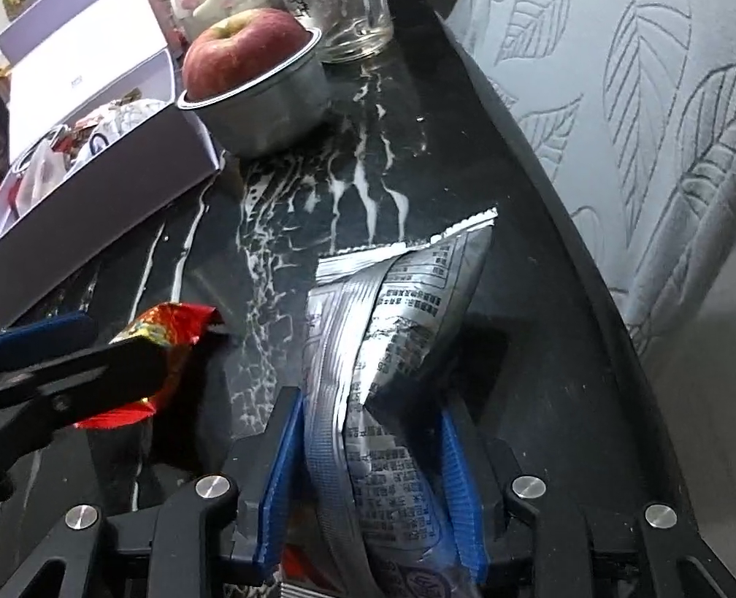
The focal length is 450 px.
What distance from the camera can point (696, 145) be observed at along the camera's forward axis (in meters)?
0.189

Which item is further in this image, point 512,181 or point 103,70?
point 103,70

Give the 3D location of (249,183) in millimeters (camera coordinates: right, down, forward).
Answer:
(-70, -67, 252)

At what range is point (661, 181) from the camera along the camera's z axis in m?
0.223

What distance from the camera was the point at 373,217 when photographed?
7.83 inches

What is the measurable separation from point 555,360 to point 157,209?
0.839 ft

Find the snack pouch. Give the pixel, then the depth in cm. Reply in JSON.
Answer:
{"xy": [395, 426], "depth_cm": 9.7}

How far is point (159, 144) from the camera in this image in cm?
24.6

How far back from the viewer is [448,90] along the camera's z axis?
9.76 inches

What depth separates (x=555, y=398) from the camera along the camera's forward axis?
0.126m

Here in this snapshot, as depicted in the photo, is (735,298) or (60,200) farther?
(735,298)

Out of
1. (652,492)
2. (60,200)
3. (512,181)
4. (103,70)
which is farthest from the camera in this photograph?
(103,70)

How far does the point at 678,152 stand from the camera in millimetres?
203

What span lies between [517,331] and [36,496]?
0.764 feet

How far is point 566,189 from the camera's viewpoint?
0.318 metres

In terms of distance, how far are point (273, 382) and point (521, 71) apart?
0.351m

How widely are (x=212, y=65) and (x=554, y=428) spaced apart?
227mm

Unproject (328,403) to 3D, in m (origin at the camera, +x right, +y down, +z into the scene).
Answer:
(-0.009, 0.024, 0.101)
